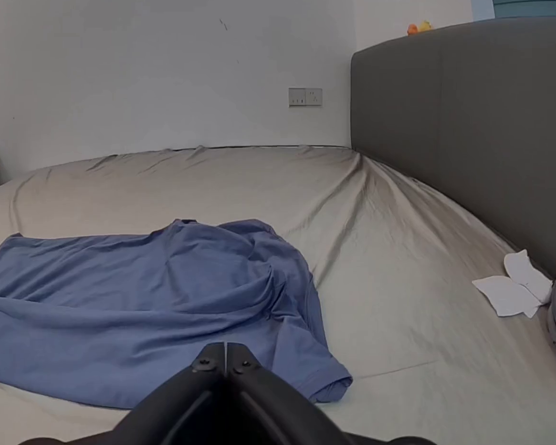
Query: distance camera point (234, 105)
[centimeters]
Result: 129.5 centimeters
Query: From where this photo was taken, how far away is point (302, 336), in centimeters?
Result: 26.9 centimeters
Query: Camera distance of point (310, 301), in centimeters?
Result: 35.0 centimeters
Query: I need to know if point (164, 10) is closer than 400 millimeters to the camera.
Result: No
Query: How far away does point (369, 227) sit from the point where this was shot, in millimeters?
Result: 556 millimeters
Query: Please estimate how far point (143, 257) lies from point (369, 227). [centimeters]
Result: 44.9 centimeters
